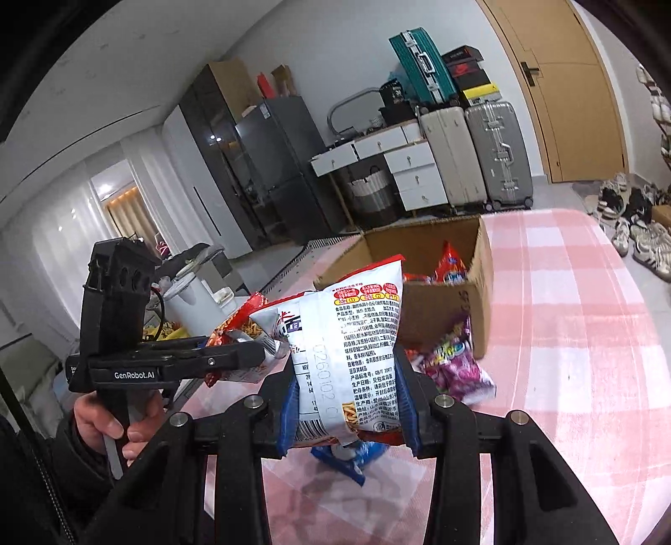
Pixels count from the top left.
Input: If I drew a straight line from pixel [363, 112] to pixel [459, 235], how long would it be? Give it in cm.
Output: 212.1cm.
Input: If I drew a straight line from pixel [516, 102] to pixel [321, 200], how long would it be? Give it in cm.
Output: 193.7cm.
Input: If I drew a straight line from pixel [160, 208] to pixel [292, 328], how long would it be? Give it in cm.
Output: 368.3cm.
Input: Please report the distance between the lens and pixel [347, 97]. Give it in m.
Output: 1.837m.
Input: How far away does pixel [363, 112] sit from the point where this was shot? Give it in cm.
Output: 185.0cm.
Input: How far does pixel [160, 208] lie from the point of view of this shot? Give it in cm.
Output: 262.6cm.
